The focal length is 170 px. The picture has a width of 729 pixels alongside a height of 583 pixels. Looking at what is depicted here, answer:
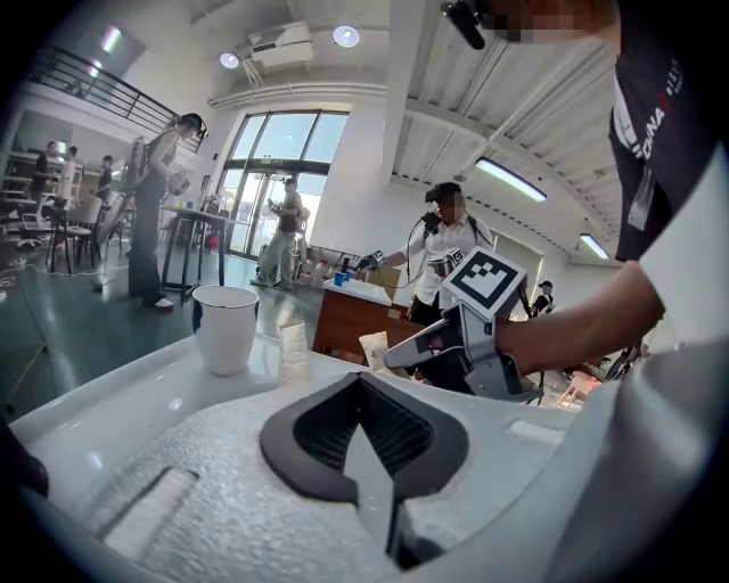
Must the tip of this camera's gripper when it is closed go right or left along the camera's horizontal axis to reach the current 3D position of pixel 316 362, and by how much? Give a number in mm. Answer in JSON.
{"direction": "left", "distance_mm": 76}

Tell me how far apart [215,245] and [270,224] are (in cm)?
155.7

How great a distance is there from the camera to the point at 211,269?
220.0 centimetres

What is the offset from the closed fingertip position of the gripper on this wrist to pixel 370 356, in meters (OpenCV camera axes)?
(0.007, 0.047, 0.129)

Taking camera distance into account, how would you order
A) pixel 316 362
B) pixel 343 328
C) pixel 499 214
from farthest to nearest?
pixel 499 214 > pixel 343 328 > pixel 316 362

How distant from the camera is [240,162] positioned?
3.606 m

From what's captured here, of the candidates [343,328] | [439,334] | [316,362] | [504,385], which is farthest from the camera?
[343,328]

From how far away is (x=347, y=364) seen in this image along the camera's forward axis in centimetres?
26.7

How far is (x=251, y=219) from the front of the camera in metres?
3.831

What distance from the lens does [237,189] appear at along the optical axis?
3.657 metres

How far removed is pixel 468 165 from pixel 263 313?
3110mm

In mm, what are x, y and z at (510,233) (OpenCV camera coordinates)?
(3579, -1287, 3233)

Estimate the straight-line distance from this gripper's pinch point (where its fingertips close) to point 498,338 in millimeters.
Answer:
127

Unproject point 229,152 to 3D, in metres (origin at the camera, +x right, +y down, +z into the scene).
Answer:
(-3.851, -4.008, 3.511)

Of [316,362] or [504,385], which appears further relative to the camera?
[316,362]

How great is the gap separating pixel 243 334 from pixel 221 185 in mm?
6022

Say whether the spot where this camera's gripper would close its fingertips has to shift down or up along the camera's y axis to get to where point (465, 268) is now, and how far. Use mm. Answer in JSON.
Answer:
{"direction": "up", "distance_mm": 75}

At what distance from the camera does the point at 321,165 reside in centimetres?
354.7

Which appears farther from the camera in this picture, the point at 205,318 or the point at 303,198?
the point at 303,198

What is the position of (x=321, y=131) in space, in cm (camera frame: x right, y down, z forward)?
(-98.4, -398.8, 342.6)

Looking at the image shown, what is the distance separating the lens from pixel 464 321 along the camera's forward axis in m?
0.151

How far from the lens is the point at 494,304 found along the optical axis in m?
0.135

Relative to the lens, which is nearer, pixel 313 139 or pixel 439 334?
pixel 439 334

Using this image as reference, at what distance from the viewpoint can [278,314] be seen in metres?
1.539

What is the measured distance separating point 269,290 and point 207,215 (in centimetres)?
128.0

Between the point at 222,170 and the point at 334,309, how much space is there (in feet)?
19.095

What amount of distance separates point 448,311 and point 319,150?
489.0 centimetres
